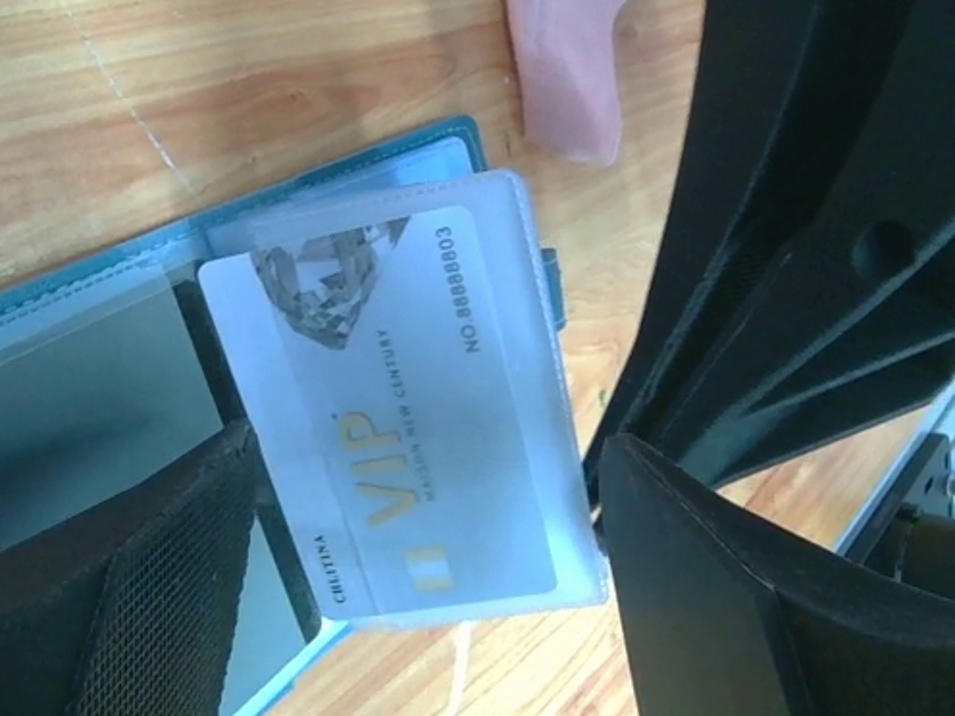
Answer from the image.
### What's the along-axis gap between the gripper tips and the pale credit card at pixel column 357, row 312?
Approximately 2.0 cm.

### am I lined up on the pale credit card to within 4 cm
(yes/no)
yes

